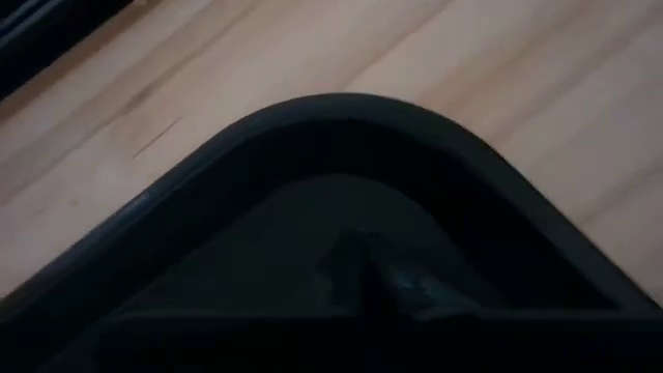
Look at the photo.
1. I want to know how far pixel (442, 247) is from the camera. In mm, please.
111 millimeters
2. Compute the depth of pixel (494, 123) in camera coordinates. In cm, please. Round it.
12 centimeters
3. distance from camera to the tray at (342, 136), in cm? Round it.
12 centimeters
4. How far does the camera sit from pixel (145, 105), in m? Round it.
0.16 meters
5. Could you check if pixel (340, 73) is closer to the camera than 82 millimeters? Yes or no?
No
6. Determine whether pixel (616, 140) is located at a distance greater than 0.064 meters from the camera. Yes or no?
Yes
